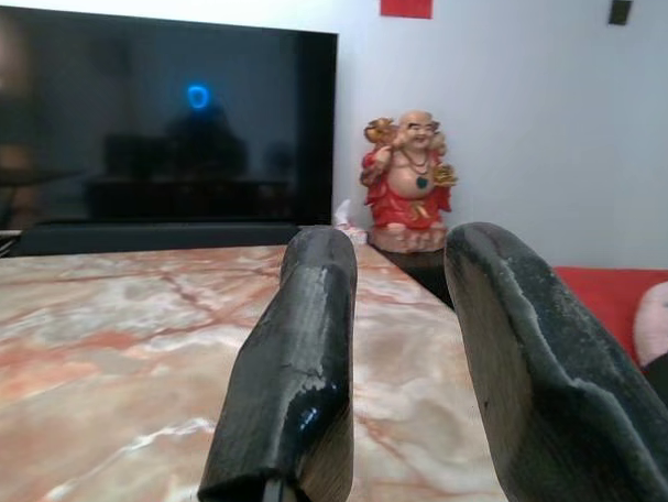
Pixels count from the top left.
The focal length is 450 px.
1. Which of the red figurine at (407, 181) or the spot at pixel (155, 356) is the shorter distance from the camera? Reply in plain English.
In this photo, of the red figurine at (407, 181) and the spot at pixel (155, 356), the one closer to the camera is the spot at pixel (155, 356).
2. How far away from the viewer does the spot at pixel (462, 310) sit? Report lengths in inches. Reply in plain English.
Measured from the camera, the spot at pixel (462, 310) is 3.7 in away.
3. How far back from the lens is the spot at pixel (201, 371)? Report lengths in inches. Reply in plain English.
In camera coordinates, the spot at pixel (201, 371) has a depth of 16.8 in.
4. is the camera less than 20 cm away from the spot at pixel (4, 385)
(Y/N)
N.
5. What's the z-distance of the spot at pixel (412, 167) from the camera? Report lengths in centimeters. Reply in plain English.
The spot at pixel (412, 167) lies at roughly 151.4 cm from the camera.
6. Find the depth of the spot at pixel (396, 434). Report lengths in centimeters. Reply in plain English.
In camera coordinates, the spot at pixel (396, 434) has a depth of 34.8 cm.
